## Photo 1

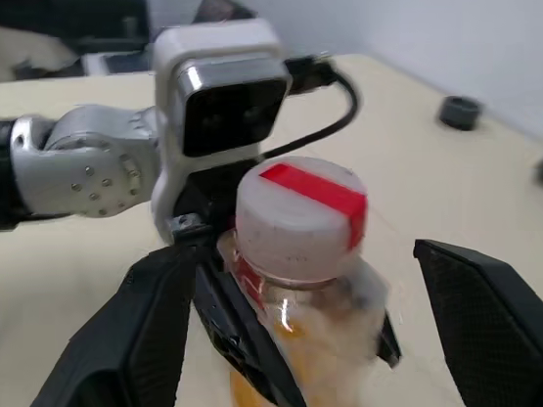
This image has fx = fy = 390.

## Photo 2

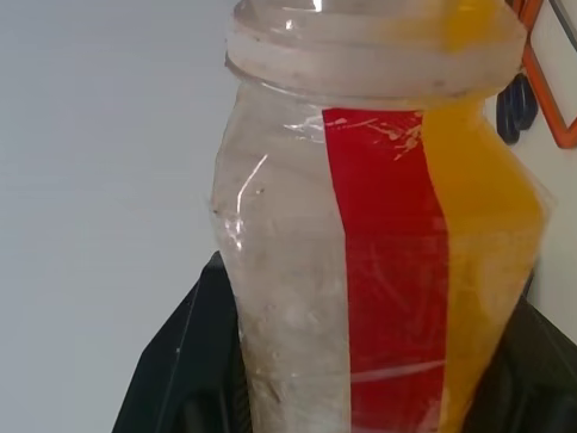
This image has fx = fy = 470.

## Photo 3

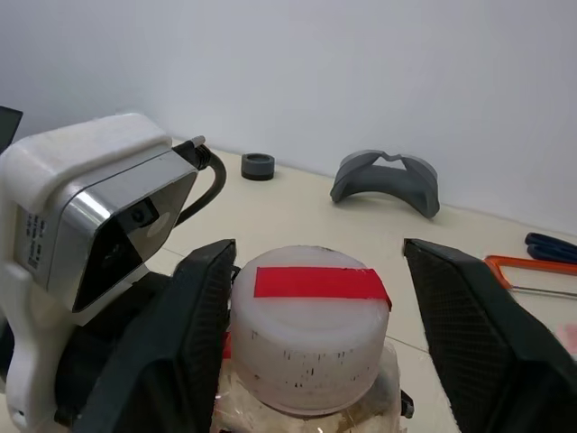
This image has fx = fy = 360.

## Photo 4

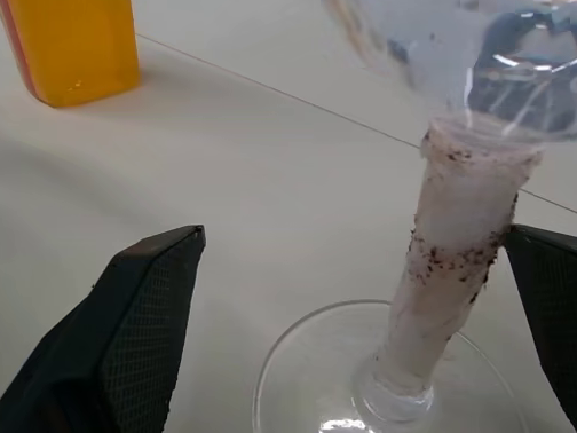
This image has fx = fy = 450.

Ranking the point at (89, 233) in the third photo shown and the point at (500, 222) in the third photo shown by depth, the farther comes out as the point at (500, 222) in the third photo shown.
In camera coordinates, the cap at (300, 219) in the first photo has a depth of eleven centimetres.
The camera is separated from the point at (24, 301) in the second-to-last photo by ten centimetres.
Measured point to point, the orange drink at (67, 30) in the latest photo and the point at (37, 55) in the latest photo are two centimetres apart.
